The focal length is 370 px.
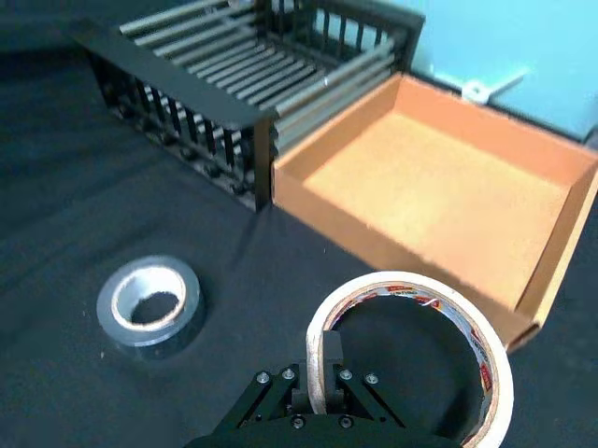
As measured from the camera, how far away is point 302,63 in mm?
442

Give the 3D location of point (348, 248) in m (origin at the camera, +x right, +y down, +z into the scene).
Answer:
(0.034, 0.014, 0.271)

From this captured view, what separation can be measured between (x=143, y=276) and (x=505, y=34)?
0.414 metres

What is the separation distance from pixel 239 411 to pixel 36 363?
150 millimetres

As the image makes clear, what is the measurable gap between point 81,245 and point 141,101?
0.142 meters

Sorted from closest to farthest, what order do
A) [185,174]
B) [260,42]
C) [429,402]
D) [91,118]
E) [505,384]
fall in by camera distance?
1. [505,384]
2. [429,402]
3. [185,174]
4. [91,118]
5. [260,42]

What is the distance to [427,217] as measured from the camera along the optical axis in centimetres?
30.1

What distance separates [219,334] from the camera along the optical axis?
8.92 inches

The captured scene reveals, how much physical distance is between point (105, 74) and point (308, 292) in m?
0.277

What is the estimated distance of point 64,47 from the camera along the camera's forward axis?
1.521 ft

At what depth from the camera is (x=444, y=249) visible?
0.280 metres

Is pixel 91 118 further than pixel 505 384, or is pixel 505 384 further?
pixel 91 118

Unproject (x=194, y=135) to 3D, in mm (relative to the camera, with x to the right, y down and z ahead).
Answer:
(-88, -77, 303)

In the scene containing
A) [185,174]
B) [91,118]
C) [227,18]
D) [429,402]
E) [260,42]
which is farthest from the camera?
[260,42]

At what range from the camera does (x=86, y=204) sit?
0.292 metres

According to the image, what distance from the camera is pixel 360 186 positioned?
1.048 feet

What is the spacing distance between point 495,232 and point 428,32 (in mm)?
272

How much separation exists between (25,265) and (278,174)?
0.189 meters

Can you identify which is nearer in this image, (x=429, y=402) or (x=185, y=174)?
(x=429, y=402)

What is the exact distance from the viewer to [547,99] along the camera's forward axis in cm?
38.5

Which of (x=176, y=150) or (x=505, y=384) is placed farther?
(x=176, y=150)

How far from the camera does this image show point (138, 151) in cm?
33.6

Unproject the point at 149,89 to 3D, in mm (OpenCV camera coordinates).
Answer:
(-151, -139, 362)
